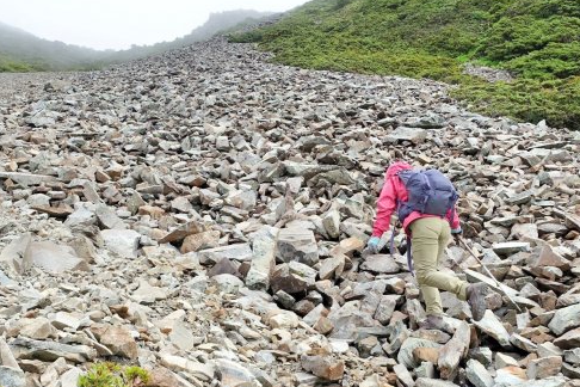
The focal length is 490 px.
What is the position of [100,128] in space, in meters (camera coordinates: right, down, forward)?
(-6.40, -2.20, 16.59)

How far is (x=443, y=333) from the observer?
6.41 m

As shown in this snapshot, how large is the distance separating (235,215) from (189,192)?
5.76 feet

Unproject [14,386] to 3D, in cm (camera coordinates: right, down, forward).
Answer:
(-222, 156, 390)

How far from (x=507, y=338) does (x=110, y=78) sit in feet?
98.0

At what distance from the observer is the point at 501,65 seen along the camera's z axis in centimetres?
3007

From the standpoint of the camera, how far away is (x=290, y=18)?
65228 millimetres

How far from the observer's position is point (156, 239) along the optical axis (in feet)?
29.0

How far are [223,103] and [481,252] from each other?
1322 centimetres

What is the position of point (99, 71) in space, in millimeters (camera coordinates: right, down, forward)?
(-15179, -9745, 39204)

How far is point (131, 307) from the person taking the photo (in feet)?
18.7

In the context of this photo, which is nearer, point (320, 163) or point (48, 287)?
point (48, 287)

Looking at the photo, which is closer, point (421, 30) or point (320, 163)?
point (320, 163)

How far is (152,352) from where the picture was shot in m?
4.83

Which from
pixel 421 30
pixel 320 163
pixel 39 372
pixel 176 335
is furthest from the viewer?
pixel 421 30

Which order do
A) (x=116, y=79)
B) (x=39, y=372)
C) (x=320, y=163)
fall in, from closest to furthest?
(x=39, y=372), (x=320, y=163), (x=116, y=79)

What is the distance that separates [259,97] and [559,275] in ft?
49.3

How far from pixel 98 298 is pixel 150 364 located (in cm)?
163

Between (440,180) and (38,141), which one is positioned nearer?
(440,180)

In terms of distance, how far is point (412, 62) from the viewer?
104 feet

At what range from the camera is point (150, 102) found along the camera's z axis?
2120 cm

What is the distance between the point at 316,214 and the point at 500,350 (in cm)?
467

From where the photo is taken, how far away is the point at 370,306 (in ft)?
23.3
